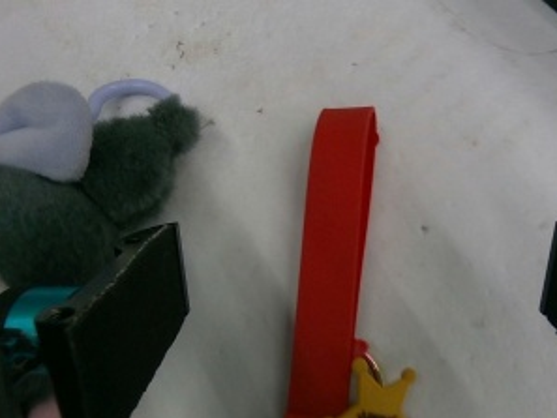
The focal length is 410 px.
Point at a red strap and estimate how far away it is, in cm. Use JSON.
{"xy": [346, 137], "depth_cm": 11.9}
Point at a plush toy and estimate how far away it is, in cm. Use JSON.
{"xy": [45, 180], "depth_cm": 9.4}
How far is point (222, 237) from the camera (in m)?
0.128
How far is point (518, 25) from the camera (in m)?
0.150
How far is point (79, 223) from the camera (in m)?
0.094
